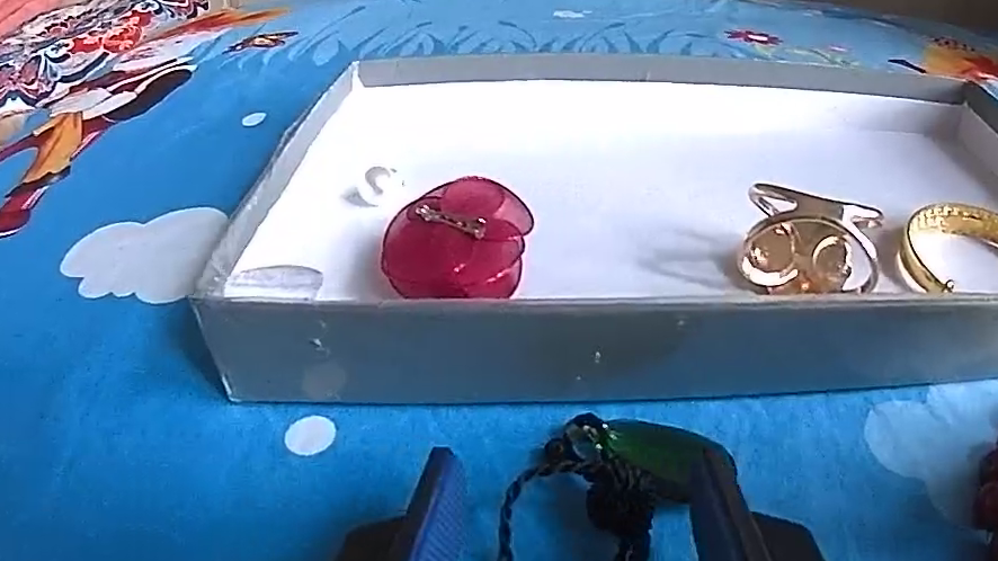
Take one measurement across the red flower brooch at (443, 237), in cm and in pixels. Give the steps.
Actual span ≈ 4.0 cm
Edge pixels: (383, 237), (528, 237)
Span in pixels = 528 - 383 = 145 px
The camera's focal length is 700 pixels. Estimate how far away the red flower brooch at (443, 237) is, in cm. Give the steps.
Depth = focal length × actual span / span in pixels = 700 × 4.0 / 145 = 19.3 cm
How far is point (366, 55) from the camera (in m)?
0.391
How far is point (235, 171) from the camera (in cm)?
26.7
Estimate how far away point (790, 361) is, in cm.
16.1
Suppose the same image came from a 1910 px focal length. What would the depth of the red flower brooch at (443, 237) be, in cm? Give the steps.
Depth = focal length × actual span / span in pixels = 1910 × 4.0 / 145 = 52.7 cm
